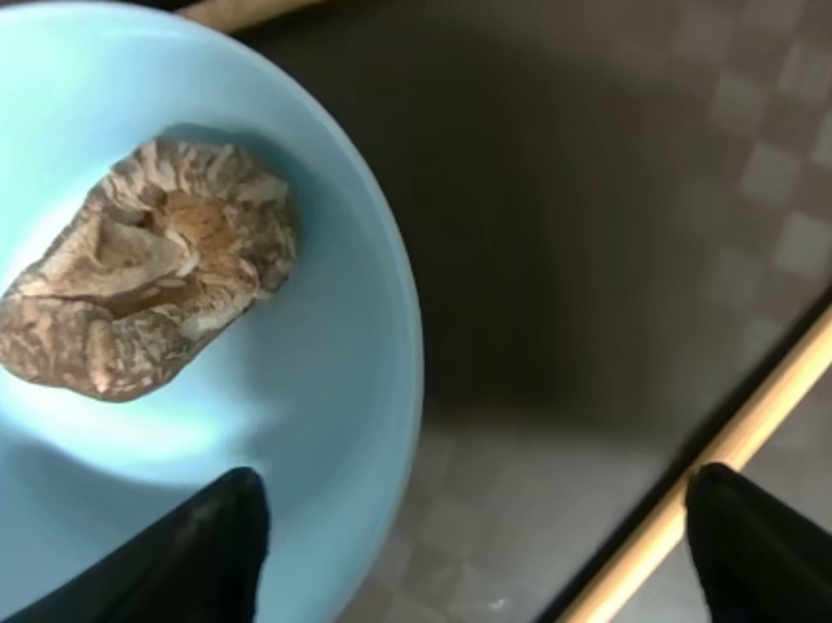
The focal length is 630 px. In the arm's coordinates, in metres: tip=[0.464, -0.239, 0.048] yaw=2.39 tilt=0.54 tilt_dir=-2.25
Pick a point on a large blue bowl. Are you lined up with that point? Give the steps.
Large blue bowl: at (16, 475)
Going straight down, the gripper lands at: (481, 441)
Error right in the picture ≈ -0.099 m
Error up in the picture ≈ -0.006 m
Picture right, in the arm's axes = (cos(yaw), sin(yaw)) = (cos(2.39), sin(2.39)) = (-0.731, 0.683)
Picture up, in the arm's axes = (-sin(yaw), cos(yaw)) = (-0.683, -0.731)
Move = error right * picture right + error up * picture up = -0.099 * (-0.731, 0.683) + (-0.006) * (-0.683, -0.731) = (0.076, -0.063) m
Goal = tip + move = (0.464, -0.239) + (0.076, -0.063) = (0.540, -0.302) m
Length of the move = sqrt(0.076^2 + (-0.063)^2) = 0.099 m
Lined up (within 0.02 m)? 0.099 >= 0.02, so no
